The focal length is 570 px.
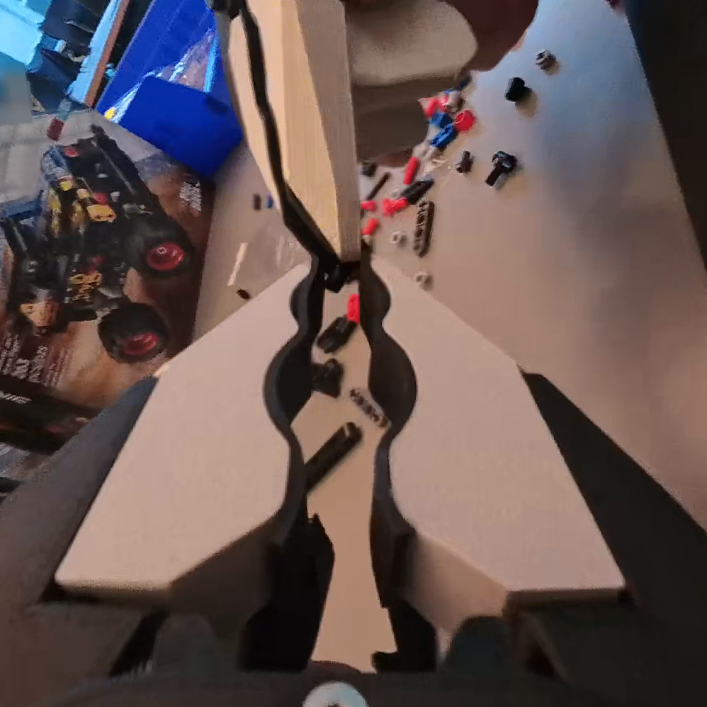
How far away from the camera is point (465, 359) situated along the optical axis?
3.90 inches

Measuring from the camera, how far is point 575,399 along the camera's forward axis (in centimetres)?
19.1

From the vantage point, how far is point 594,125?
0.717 ft

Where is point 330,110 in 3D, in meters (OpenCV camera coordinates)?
(-0.006, -0.060, 0.135)

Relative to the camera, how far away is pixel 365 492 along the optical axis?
0.835 ft

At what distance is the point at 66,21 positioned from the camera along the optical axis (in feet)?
10.833

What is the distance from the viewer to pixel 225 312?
0.438 metres

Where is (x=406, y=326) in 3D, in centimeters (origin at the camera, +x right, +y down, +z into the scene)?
(1.0, -0.6, 10.6)

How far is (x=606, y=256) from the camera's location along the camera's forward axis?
19.8 centimetres

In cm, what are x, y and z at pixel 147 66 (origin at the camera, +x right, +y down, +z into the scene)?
(-24.6, -34.7, 65.7)

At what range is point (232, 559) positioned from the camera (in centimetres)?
6.8

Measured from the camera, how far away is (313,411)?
306mm
